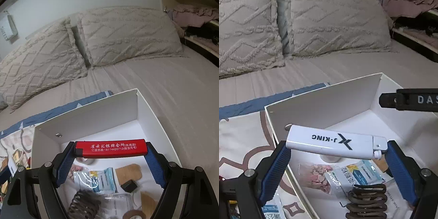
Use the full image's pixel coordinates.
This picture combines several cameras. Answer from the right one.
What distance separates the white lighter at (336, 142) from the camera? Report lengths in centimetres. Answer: 10.3 centimetres
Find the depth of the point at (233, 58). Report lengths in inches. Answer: 17.5 inches
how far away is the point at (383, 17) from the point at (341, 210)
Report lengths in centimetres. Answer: 100.1 centimetres
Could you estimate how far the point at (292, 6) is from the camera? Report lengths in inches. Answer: 19.4 inches
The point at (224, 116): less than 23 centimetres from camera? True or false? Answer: False
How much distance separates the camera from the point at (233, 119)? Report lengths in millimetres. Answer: 268 millimetres
